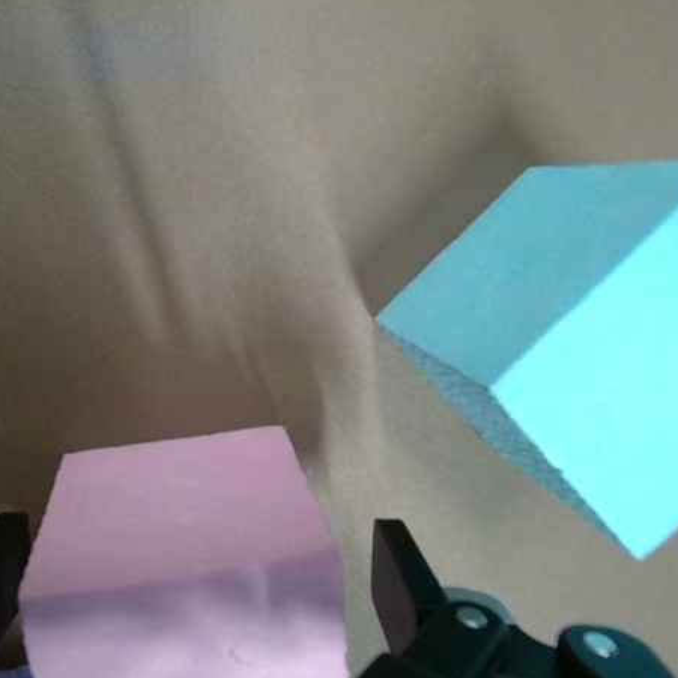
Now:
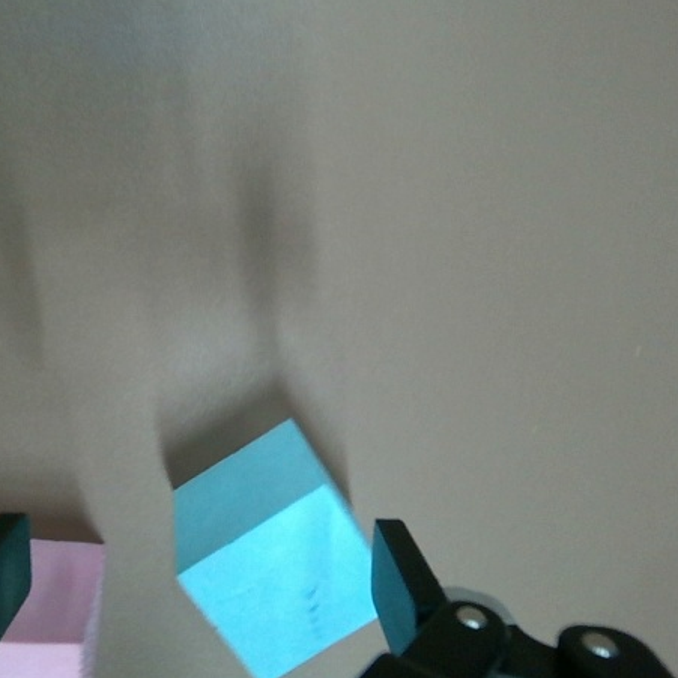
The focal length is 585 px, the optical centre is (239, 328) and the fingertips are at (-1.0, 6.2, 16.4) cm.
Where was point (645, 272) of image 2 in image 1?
out of view
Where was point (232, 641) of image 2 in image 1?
[583, 489]
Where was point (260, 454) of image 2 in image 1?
[515, 213]
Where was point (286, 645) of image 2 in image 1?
[676, 481]
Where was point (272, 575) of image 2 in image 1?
[645, 359]
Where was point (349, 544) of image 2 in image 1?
out of view
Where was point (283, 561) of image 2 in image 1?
[658, 334]
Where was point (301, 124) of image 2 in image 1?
out of view
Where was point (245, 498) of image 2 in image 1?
[531, 269]
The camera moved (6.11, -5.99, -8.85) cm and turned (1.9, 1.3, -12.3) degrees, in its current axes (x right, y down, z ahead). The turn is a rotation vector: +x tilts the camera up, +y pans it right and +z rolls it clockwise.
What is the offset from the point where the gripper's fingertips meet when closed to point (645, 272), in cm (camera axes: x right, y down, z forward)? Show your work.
Match in image 1: out of view, so can't triangulate
Depth by eye ≈ 25.4 cm
Right of the camera ≈ 17.9 cm
Down from the camera ≈ -2.4 cm
From the fingertips = (right, down, depth) - fingertips = (17.9, -2.4, 25.4) - (-1.0, 6.2, 16.4) = (18.9, -8.6, 9.0) cm
Is that point where the fingertips would close? no
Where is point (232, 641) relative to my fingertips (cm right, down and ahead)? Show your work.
Match in image 1: (583, 489)
Lens distortion: small
Without the rotation = (583, 489) rotated by (-1.9, -1.3, 12.3) degrees = (525, 576)
Parallax in x = 525 - 232 = 293 px
Pixels from centre = 525 - 239 = 286 px
Depth = (focal length × move right - pixels from centre × move ahead) / parallax = (585 × 6.11 - 286 × (-8.85)) / 293 = (3574.35 - (-2531.1)) / 293 = 6105.45 / 293 = 20.8 cm
Right of the camera = (x - centre x) × depth / focal length = (232 - 239) × 20.8 / 585 = -0.2 cm
Down from the camera = (y - centre y) × depth / focal length = (641 - 328) × 20.8 / 585 = 11.1 cm
From the fingertips = (right, down, depth) - fingertips = (-0.2, 11.1, 20.8) - (-1.0, 6.2, 16.4) = (0.8, 4.9, 4.4) cm
Is that point where the fingertips would close? no
